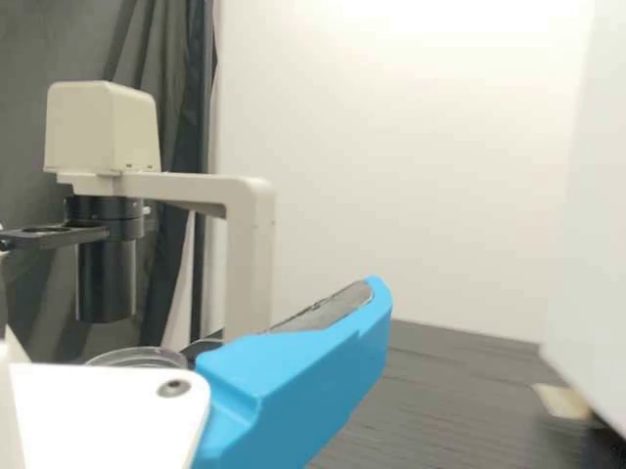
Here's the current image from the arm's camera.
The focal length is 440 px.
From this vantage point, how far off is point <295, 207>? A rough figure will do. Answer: Roughly 104 cm from the viewpoint.
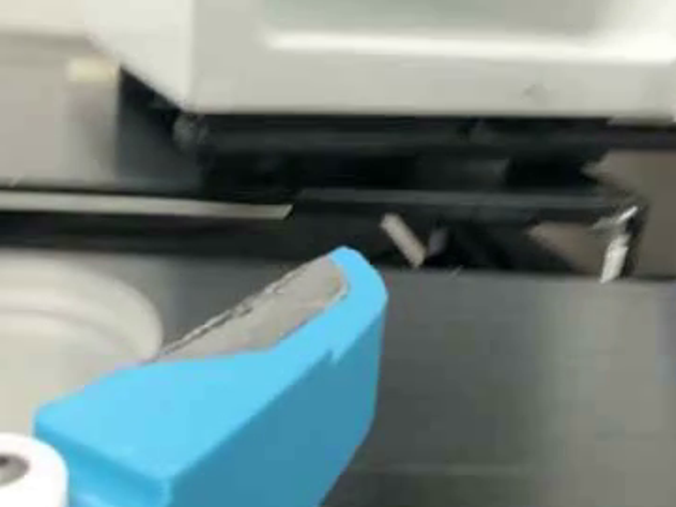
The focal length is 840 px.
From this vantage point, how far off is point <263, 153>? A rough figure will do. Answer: Roughly 40 cm from the viewpoint.
